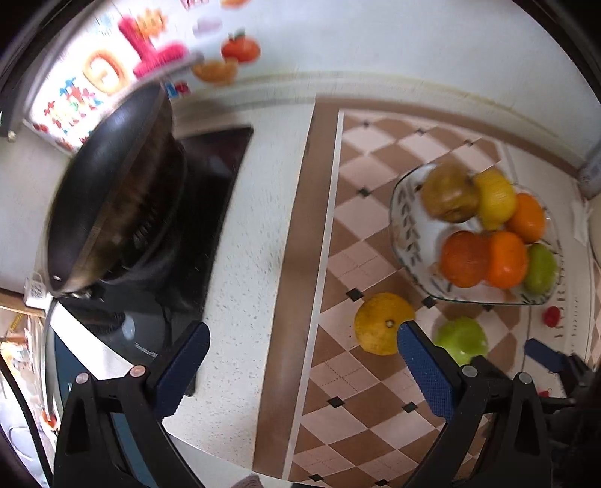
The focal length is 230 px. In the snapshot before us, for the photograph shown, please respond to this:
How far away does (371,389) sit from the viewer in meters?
0.207

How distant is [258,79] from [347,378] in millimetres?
442

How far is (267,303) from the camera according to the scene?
0.249 metres

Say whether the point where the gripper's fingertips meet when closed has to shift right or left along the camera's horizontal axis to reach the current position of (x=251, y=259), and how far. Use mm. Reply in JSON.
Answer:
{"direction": "left", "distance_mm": 60}

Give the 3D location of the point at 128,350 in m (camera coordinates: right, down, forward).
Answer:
(-0.274, 0.148, 0.263)

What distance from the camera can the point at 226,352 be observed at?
0.243m

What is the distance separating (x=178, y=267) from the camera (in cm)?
27.7

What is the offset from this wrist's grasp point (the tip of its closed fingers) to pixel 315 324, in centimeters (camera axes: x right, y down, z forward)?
(1.4, 3.8, 10.4)

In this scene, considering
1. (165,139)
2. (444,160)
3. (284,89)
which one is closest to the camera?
(165,139)

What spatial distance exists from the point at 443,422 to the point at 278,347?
0.220 meters

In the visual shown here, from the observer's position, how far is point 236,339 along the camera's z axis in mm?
246

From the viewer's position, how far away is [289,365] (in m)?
0.228

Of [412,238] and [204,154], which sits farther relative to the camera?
[204,154]

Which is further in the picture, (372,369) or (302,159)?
(302,159)

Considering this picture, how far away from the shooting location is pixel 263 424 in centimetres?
21.4

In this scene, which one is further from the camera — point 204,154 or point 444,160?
point 204,154

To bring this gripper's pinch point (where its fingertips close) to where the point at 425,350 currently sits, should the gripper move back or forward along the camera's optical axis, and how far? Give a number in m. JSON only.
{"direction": "back", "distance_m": 0.054}

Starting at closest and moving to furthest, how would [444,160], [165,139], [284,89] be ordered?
[165,139], [444,160], [284,89]

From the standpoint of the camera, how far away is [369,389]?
0.679ft

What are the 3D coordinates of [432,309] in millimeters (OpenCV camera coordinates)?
(140, 58, 216)

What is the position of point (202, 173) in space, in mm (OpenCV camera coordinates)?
(-152, -124, 310)

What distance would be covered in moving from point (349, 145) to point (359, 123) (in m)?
0.048

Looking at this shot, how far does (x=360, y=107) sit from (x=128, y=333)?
505mm

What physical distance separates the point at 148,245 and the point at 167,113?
0.152 meters

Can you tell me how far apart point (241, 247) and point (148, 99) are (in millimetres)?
256

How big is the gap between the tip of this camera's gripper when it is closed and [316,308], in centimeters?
11.1

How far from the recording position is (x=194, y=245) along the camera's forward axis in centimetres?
28.1
